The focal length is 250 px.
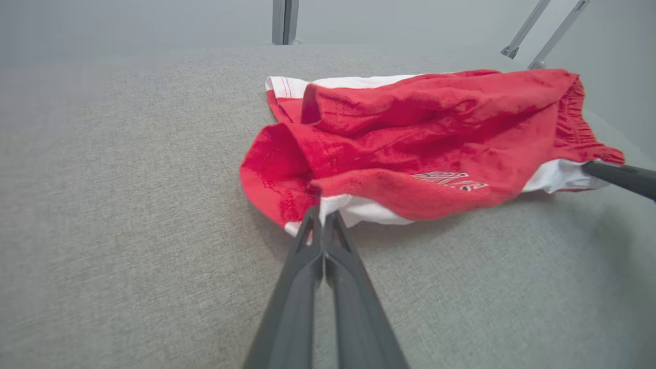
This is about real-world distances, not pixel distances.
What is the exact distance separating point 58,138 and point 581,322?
392mm

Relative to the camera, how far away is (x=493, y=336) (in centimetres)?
14.9

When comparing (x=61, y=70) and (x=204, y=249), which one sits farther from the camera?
(x=61, y=70)

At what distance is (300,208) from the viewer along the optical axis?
0.14m

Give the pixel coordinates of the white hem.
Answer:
(353,208)

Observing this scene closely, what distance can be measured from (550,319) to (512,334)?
3.9 centimetres

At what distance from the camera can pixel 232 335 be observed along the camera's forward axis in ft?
0.40

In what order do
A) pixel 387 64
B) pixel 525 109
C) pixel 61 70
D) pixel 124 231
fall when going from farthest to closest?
pixel 387 64 → pixel 61 70 → pixel 525 109 → pixel 124 231

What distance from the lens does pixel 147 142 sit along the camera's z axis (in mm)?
179

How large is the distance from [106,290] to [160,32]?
53.7 centimetres

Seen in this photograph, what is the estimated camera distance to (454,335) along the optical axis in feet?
0.47

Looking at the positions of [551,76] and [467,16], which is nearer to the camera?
[551,76]

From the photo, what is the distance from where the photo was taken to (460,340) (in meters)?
0.14

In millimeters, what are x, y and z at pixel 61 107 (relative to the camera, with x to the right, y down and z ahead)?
(-207, -56, 189)

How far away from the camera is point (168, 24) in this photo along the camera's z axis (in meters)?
0.48

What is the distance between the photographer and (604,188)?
0.898ft

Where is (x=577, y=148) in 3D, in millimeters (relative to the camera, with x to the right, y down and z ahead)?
(211, -25, 203)
